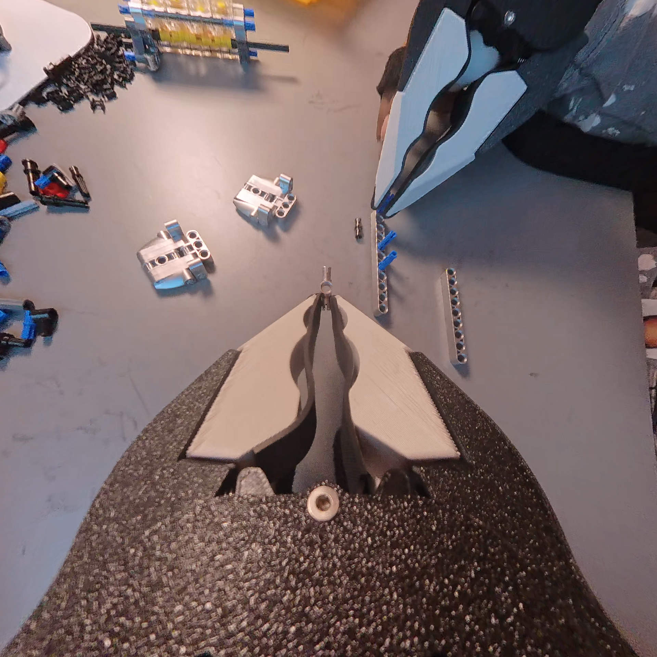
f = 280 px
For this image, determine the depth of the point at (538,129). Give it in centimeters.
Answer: 25.2 cm
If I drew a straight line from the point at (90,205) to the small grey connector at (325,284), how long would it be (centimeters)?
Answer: 17.1 cm
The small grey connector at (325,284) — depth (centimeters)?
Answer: 15.7 cm
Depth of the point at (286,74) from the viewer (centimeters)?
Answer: 25.3 cm
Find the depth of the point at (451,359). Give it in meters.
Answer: 0.187 m
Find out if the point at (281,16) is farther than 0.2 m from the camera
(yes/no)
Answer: yes
